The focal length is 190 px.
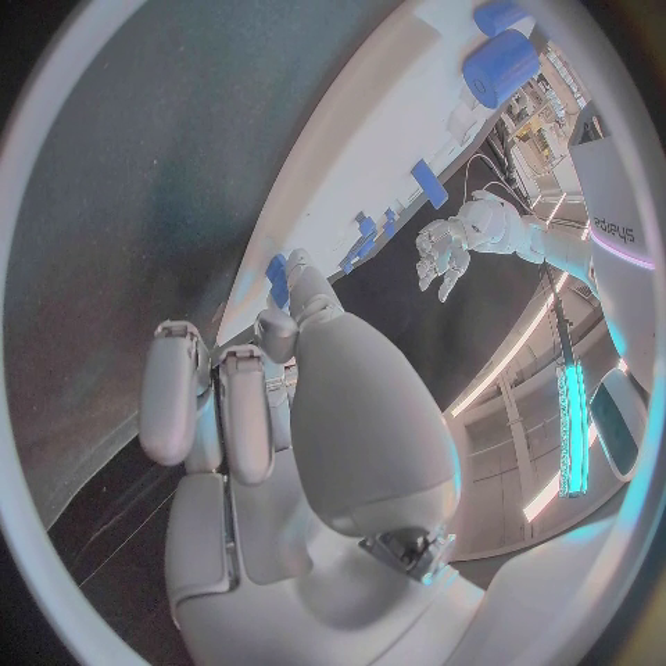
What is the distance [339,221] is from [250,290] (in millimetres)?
77

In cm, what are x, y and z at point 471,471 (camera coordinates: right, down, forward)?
(210.1, 162.0, 195.7)

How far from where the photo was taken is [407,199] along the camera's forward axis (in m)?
0.258

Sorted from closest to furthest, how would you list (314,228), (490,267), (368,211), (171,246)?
1. (171,246)
2. (314,228)
3. (368,211)
4. (490,267)

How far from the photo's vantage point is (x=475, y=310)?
1021 mm

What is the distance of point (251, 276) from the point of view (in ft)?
0.380

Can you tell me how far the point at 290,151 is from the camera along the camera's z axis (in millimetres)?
62

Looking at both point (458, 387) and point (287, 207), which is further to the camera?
point (458, 387)

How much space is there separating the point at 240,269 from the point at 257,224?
2.9 centimetres

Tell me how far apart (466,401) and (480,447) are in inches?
28.49

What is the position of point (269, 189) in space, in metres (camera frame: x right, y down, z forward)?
(-0.026, -0.052, 0.073)

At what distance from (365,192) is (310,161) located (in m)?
0.062

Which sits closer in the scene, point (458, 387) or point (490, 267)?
point (490, 267)

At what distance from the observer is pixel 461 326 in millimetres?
1066

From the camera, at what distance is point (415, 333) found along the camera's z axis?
110.3cm

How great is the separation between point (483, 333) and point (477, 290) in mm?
265

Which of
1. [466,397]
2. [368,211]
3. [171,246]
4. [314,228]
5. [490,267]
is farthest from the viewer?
[466,397]

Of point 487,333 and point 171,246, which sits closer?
point 171,246

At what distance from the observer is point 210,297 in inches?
3.94

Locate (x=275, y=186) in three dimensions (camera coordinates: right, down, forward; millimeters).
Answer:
(-23, -53, 73)

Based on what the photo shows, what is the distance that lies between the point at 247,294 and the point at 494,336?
158.1 cm

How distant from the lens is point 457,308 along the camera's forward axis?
3.404ft

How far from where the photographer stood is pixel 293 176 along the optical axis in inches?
2.72
